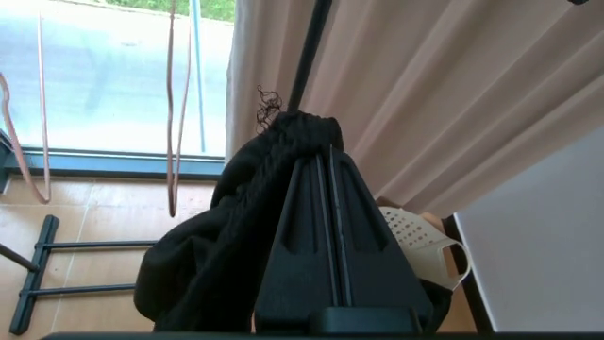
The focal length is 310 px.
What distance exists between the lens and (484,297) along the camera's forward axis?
1291 mm

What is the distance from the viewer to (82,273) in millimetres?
1036

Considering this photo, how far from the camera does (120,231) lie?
1.134 m

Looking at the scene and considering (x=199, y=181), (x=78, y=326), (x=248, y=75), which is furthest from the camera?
(x=199, y=181)

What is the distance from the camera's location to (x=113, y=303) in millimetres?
1021

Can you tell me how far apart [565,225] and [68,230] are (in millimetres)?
1731

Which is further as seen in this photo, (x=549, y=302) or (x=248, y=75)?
(x=549, y=302)

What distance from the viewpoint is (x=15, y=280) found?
975 millimetres

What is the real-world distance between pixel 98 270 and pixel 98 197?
282mm

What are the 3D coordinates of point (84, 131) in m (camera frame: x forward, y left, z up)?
(1.237, 0.891, 0.156)

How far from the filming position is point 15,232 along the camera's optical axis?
3.407 feet

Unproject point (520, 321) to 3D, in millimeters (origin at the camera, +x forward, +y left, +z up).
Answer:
(1149, -843, -584)

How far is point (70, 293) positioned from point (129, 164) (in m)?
0.505

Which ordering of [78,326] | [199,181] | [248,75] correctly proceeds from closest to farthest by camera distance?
[248,75], [78,326], [199,181]

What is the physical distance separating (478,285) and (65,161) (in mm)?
1798

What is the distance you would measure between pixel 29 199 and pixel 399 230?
1.392 m

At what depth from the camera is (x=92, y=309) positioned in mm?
997

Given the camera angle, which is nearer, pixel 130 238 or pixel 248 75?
pixel 248 75

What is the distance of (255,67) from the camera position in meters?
0.676

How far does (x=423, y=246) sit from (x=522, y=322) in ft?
1.619

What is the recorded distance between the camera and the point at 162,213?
1.213m

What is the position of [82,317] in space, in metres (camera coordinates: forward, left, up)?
(0.980, 0.715, -0.486)
